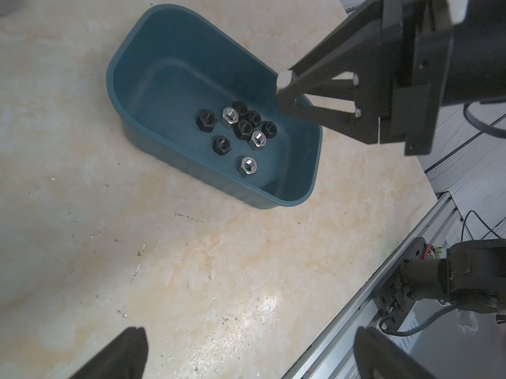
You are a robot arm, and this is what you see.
The end effector reaches the shiny silver nut at (230,116) with its fingertips after moving 2 cm to the left, 5 cm up and 28 cm forward.
